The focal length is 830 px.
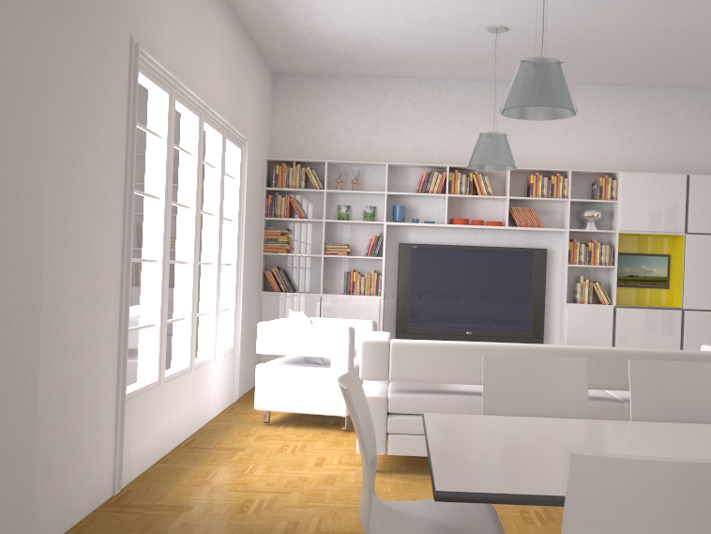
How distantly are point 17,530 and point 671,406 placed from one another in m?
2.73

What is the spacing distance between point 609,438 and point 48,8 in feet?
8.52

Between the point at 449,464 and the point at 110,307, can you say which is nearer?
the point at 449,464

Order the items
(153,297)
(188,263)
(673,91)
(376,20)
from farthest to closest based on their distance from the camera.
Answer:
(673,91) > (376,20) > (188,263) > (153,297)

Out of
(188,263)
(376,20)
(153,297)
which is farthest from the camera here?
(376,20)

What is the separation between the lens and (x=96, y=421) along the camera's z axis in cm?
433

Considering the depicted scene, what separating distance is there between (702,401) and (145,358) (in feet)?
10.8

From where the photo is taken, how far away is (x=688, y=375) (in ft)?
12.2

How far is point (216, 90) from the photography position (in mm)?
6725

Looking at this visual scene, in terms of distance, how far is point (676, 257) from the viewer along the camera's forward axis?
9.15 metres

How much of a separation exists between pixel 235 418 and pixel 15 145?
4.48m

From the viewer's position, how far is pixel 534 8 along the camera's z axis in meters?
6.81

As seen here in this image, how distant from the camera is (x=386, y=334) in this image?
5770mm

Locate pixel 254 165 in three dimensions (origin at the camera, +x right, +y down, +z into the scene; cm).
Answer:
(-102, -103, 854)

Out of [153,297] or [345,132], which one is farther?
[345,132]

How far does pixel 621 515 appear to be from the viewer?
1.73 m

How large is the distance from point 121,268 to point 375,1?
343 cm

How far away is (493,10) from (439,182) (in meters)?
2.52

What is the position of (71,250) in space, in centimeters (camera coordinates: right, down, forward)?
(-132, -8, 394)

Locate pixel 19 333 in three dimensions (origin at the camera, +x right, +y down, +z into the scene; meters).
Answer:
(-1.20, 0.24, 3.03)

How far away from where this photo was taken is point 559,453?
2.65 m

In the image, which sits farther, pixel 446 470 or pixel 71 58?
pixel 71 58

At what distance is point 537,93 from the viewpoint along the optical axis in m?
4.67
